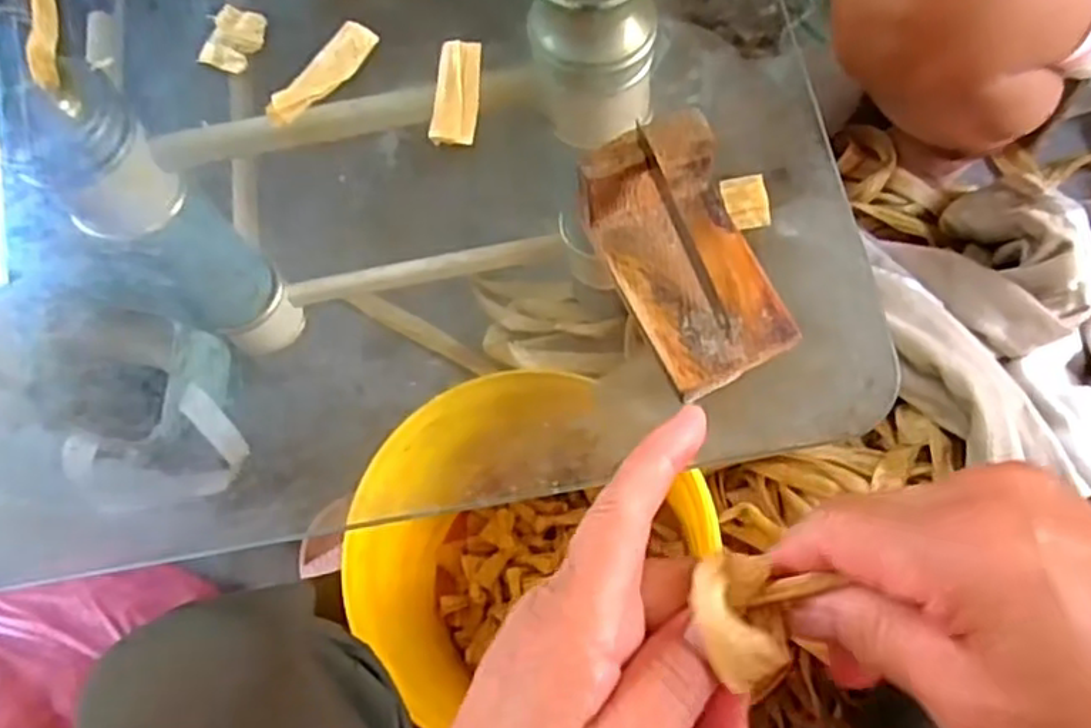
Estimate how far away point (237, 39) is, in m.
0.45
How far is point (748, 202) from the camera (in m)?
0.41
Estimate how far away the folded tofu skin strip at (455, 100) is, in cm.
43.5
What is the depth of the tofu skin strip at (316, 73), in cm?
43.7
